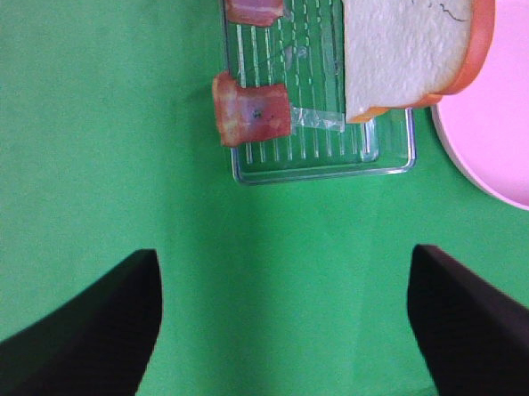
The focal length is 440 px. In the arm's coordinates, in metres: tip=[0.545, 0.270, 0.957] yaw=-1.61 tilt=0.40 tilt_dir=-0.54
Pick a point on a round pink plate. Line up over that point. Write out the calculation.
Round pink plate: at (503, 129)
Spot straight below the gripper: (219, 198)
Gap right in the picture ≈ 0.246 m
Gap up in the picture ≈ 0.060 m
Picture right, in the arm's axes = (cos(yaw), sin(yaw)) = (cos(-1.61), sin(-1.61)) = (-0.039, -0.999)
Picture up, in the arm's axes = (-sin(yaw), cos(yaw)) = (0.999, -0.039)
Move = gap right × picture right + gap up × picture up = 0.246 × (-0.039, -0.999) + 0.060 × (0.999, -0.039) = (0.050, -0.248) m
Target = tip + move = (0.545, 0.270) + (0.050, -0.248) = (0.595, 0.022) m
Length of the move = √(0.050² + (-0.248)²) = 0.253 m
Lined up before moving (within 0.02 m)? 0.253 ≥ 0.02, so no
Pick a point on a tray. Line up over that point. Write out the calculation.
Tray: at (297, 52)
Spot straight below the gripper: (219, 198)
Gap right in the picture ≈ 0.060 m
Gap up in the picture ≈ 0.116 m
Picture right, in the arm's axes = (cos(yaw), sin(yaw)) = (cos(-1.61), sin(-1.61)) = (-0.039, -0.999)
Picture up, in the arm's axes = (-sin(yaw), cos(yaw)) = (0.999, -0.039)
Move = gap right × picture right + gap up × picture up = 0.060 × (-0.039, -0.999) + 0.116 × (0.999, -0.039) = (0.114, -0.064) m
Target = tip + move = (0.545, 0.270) + (0.114, -0.064) = (0.659, 0.206) m
Length of the move = √(0.114² + (-0.064)²) = 0.131 m
Lined up before moving (within 0.02 m)? 0.131 ≥ 0.02, so no
